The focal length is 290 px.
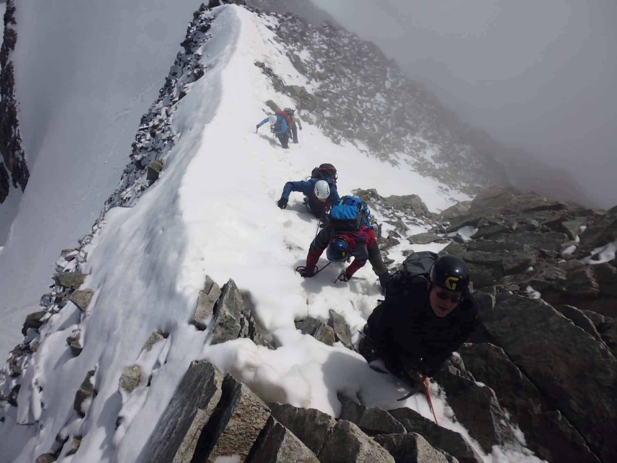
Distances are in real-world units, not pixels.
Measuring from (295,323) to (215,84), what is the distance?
39.0 ft

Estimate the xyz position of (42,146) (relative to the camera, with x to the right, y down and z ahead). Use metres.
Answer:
(-20.77, -6.62, 22.94)

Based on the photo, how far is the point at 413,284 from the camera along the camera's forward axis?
3.29 meters

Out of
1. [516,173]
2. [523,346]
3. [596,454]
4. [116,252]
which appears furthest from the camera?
[516,173]

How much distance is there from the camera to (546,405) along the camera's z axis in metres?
3.47

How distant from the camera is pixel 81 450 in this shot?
339 cm

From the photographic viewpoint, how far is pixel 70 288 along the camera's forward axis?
639 cm

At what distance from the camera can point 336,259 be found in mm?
4828

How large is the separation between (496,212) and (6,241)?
26.7m

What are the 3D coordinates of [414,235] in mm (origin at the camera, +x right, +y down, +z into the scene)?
(3270, 114, 9094)

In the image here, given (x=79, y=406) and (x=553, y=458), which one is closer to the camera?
(x=553, y=458)

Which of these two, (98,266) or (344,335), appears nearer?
(344,335)

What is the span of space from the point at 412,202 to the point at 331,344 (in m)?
10.1

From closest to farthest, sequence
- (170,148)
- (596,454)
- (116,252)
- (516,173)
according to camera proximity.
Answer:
(596,454) < (116,252) < (170,148) < (516,173)

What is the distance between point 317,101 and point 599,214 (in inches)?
719

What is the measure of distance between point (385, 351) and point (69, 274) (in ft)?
22.2

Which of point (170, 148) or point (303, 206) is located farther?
point (170, 148)

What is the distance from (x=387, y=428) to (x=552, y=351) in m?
2.57

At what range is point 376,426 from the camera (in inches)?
104

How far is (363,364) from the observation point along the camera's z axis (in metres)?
3.80

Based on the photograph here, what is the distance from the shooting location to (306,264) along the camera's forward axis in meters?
5.63

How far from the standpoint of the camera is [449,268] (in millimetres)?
2676

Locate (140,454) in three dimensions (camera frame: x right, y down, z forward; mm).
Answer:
(-1562, 2067, 2727)
